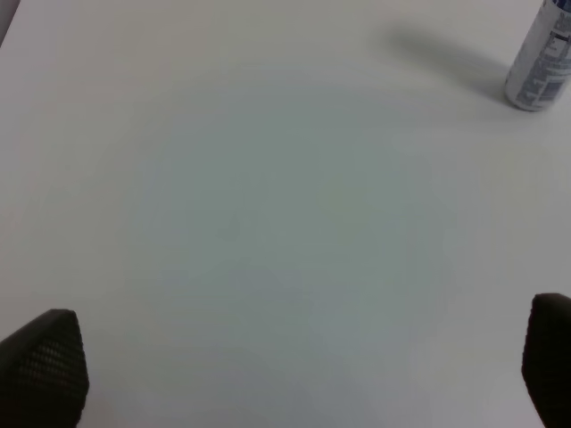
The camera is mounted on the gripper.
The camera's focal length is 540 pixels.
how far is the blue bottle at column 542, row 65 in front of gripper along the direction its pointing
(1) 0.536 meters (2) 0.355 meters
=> 2
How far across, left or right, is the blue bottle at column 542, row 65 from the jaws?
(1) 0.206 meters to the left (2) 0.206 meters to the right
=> 2
